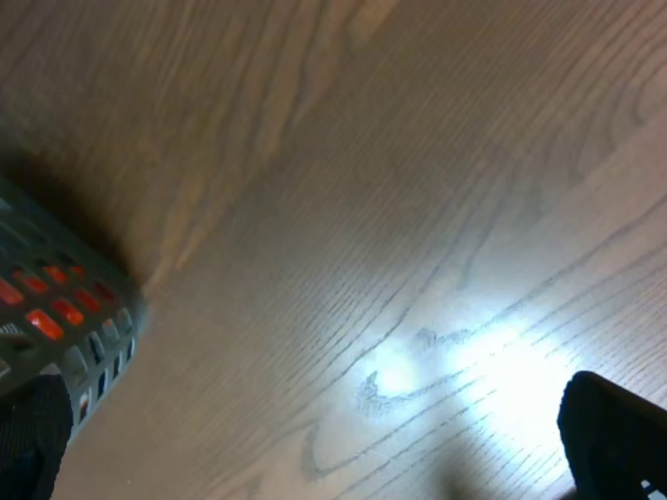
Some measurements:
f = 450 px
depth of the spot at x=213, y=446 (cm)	42.1
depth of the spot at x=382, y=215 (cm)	34.7
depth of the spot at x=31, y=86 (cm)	34.5
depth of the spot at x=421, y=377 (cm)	38.0
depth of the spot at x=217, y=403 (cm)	40.7
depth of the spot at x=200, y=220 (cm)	36.1
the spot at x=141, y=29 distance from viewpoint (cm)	32.6
